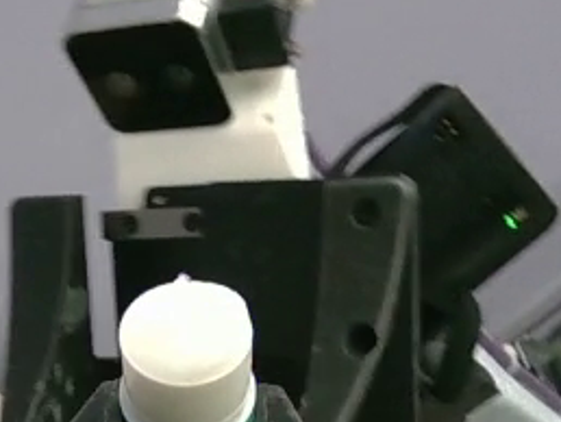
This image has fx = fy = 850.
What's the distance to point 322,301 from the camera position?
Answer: roughly 21.4 centimetres
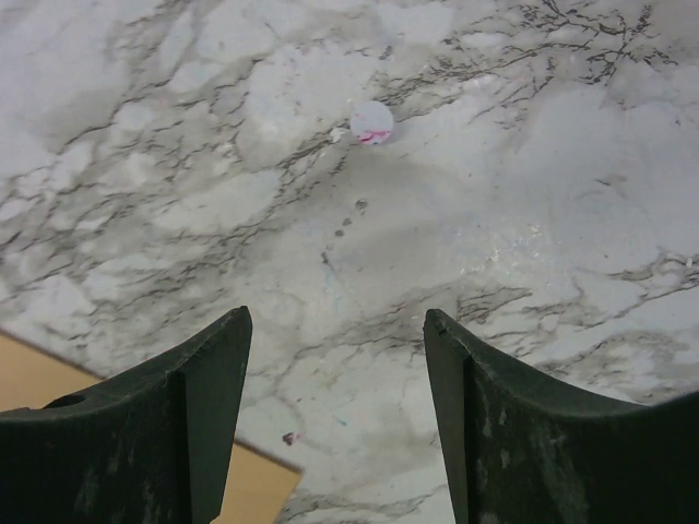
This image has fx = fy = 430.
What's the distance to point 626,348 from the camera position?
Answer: roughly 23.3 centimetres
